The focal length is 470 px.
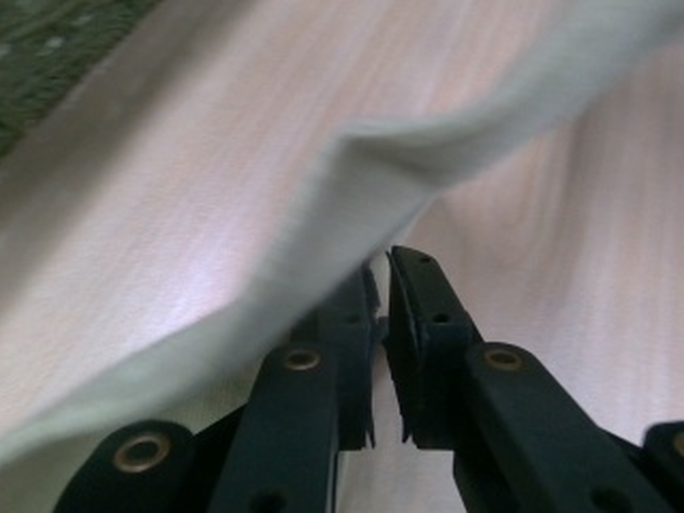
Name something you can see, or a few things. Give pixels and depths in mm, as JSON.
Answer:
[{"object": "pale cloth", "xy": [392, 161], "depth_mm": 122}, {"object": "table", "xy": [199, 161], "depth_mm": 125}]

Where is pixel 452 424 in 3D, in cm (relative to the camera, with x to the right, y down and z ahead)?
(1.7, 2.7, 7.3)

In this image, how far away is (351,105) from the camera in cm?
14.4

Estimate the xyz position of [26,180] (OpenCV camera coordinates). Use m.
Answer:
(-0.079, -0.019, 0.113)

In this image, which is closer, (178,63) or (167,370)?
(167,370)

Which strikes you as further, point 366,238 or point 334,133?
point 334,133

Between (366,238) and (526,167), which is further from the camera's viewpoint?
(526,167)

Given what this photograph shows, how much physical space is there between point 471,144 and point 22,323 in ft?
0.400

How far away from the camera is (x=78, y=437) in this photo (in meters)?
0.081

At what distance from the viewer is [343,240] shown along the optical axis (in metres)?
0.105

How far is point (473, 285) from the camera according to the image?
0.123 m

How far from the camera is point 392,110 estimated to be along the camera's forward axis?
0.146 metres

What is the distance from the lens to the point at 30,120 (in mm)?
118

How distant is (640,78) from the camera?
0.581 ft

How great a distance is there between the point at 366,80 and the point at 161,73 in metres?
0.063

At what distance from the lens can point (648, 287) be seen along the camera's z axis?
13.3 centimetres

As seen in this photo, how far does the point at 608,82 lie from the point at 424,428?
0.156 m

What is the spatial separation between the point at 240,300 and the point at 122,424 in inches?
1.28
